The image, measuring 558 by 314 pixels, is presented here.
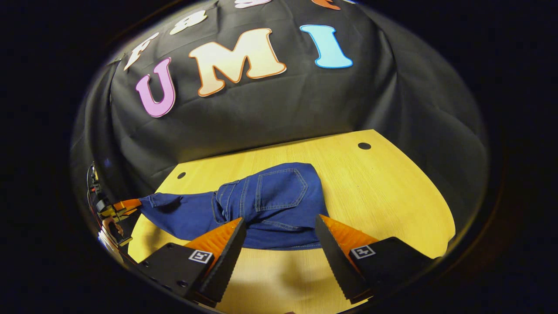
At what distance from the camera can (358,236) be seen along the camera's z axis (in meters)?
0.088

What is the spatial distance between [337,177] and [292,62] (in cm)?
49.7

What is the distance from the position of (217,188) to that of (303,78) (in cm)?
56.3

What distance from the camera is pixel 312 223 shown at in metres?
0.250

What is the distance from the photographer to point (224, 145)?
639mm

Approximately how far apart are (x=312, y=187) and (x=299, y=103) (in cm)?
39.6

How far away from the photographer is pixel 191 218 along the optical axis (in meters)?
0.315

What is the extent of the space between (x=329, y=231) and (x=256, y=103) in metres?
0.542

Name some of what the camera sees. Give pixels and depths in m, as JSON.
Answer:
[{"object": "waist", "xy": [279, 240], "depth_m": 0.243}]

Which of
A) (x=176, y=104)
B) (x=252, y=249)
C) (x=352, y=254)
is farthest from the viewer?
(x=176, y=104)

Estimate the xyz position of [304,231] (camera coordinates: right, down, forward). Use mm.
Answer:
(52, 166, 250)

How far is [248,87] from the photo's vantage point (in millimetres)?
465

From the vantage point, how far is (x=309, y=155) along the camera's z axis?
0.528 m

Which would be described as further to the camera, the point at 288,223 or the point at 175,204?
the point at 175,204

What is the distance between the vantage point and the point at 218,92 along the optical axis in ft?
1.518

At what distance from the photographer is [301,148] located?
592 millimetres

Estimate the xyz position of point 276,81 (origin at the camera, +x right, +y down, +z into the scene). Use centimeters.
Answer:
(-1.2, -34.5, 45.8)

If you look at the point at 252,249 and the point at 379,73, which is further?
the point at 379,73
